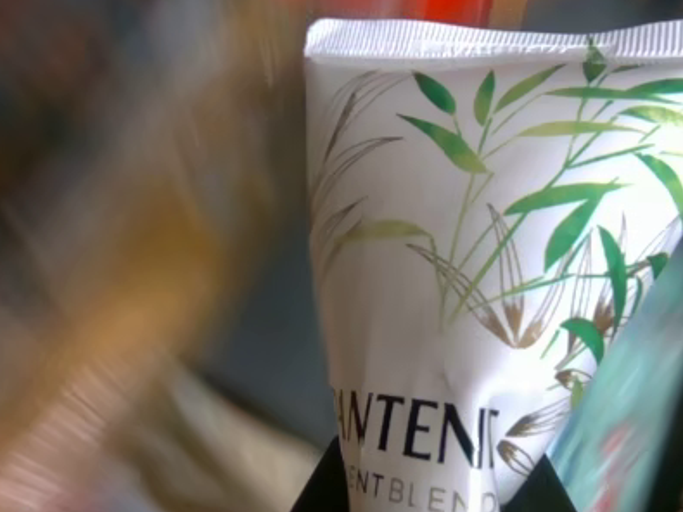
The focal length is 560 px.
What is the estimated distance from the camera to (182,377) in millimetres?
217

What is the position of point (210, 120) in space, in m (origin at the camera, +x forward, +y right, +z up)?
(0.217, -0.048, 0.050)

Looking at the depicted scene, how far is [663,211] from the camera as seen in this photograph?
70 millimetres

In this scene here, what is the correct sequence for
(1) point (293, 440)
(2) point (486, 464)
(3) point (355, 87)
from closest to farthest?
(2) point (486, 464), (3) point (355, 87), (1) point (293, 440)

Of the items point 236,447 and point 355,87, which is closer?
point 355,87

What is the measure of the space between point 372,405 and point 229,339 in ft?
0.51

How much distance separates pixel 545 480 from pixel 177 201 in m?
0.18

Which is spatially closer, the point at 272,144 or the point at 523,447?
the point at 523,447

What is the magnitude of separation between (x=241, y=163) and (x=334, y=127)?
141mm

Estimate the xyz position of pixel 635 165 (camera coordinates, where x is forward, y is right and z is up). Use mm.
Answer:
(69, 39, 12)

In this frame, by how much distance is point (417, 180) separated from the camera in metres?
0.07

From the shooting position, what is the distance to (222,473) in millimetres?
215

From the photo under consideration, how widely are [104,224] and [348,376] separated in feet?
0.55

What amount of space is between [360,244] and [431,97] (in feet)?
0.08

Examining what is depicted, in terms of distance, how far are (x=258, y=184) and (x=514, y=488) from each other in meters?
0.17

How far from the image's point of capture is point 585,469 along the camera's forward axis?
0.626 ft

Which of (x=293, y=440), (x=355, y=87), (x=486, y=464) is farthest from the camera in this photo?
(x=293, y=440)

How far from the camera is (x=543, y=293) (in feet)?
0.22

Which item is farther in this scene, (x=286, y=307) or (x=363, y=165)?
(x=286, y=307)

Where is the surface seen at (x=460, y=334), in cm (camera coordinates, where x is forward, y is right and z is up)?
(6.5, 1.4, -0.9)

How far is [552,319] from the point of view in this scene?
66mm

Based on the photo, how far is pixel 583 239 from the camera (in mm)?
68

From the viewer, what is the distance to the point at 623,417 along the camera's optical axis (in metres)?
0.19
